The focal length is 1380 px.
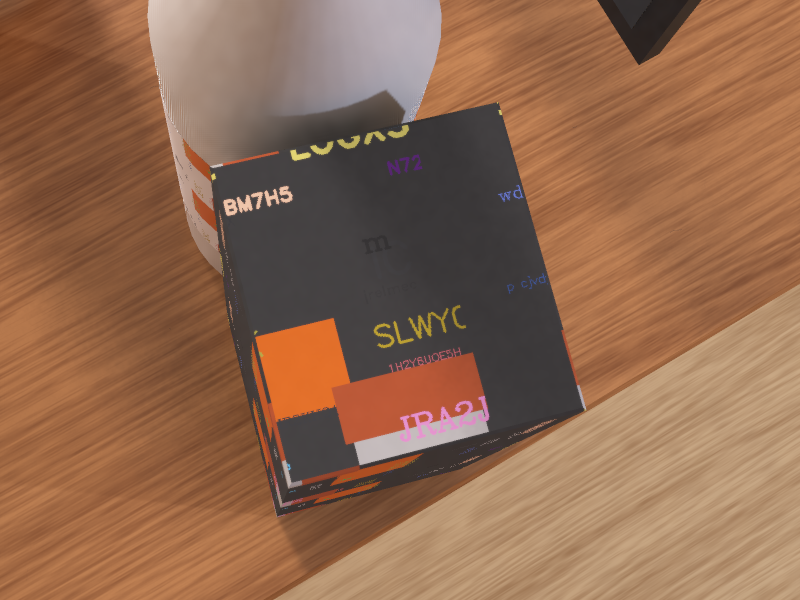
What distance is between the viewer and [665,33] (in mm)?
411

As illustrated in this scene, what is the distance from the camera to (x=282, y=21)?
1.019 ft

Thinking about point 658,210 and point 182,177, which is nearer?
point 182,177

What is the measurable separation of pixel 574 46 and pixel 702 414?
0.919 meters

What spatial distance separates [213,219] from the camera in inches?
17.56

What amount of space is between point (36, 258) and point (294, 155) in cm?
22.8

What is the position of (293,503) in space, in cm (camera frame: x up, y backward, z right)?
(-6.2, -41.9, -3.2)

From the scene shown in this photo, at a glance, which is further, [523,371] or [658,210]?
[658,210]

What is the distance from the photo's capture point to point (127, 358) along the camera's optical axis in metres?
0.520

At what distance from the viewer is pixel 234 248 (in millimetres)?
321

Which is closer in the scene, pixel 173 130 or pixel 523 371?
pixel 523 371

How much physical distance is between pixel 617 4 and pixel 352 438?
182mm

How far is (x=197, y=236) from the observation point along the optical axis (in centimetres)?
50.7

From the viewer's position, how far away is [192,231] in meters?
0.518

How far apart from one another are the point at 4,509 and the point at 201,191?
0.531 ft

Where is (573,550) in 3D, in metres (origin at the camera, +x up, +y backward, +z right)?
(-0.252, -1.381, 0.174)

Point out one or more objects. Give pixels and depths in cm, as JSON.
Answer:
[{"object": "box", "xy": [389, 306], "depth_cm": 32.2}]

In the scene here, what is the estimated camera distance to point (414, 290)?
1.061 feet
